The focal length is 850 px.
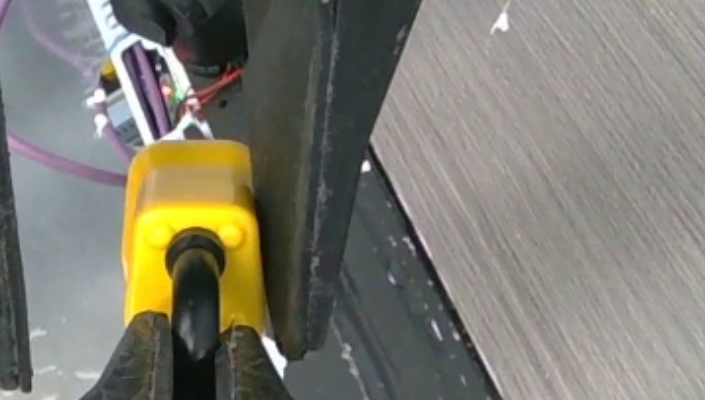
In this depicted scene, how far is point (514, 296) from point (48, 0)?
407 millimetres

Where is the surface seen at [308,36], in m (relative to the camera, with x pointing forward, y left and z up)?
(0.131, 0.007, 0.025)

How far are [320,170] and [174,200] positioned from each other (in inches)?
1.18

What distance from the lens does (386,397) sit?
470mm

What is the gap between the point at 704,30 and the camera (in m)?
0.486

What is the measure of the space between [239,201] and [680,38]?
39.8 centimetres

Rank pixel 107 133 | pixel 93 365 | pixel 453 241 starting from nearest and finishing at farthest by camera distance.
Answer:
pixel 453 241 → pixel 93 365 → pixel 107 133

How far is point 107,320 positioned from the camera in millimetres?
529

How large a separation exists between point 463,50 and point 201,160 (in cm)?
38.0

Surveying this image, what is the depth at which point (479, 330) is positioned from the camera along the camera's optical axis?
18.51 inches

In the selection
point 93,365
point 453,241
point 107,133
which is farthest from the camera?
point 107,133

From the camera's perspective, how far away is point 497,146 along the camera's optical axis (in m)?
0.498

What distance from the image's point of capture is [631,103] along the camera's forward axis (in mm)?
485

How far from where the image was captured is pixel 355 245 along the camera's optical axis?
1.646 ft

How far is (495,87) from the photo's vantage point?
50.9cm

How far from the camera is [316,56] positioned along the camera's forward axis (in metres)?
0.128

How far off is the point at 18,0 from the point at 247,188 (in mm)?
556

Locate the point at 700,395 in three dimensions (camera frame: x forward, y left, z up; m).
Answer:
(0.434, -0.164, -0.094)

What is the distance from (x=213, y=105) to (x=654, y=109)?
0.257 metres

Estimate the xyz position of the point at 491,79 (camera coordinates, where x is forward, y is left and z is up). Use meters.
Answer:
(0.511, -0.077, 0.069)

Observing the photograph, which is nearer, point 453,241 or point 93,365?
point 453,241
